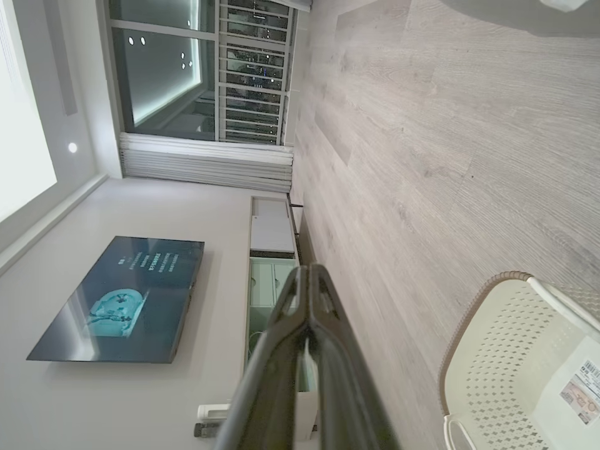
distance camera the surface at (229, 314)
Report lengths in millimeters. 2145 millimeters
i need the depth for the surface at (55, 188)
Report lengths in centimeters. 315.5 centimeters
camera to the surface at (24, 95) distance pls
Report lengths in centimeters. 281.5 centimeters
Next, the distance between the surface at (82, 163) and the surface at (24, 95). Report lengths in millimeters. 949 millimeters
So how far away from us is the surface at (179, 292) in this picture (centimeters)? 211.7 centimeters
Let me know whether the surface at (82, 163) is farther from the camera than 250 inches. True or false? false
